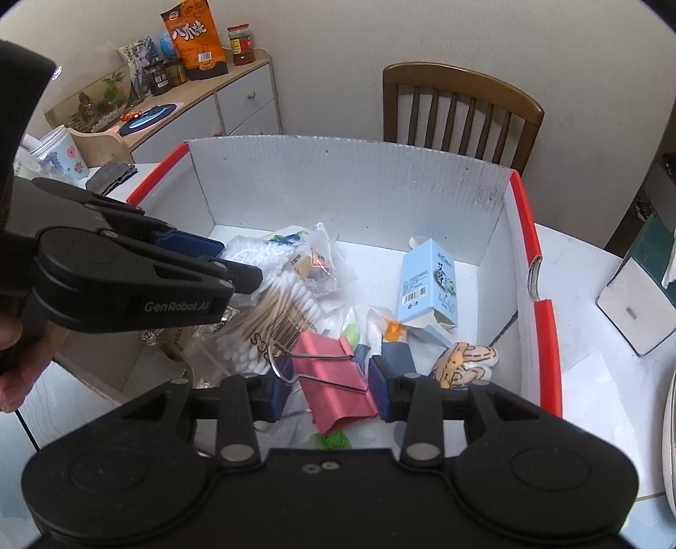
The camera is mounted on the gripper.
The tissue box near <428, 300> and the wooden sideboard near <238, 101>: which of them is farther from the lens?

The wooden sideboard

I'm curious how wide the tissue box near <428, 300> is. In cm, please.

4.2 centimeters

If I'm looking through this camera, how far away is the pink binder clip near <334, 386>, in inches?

5.2 inches

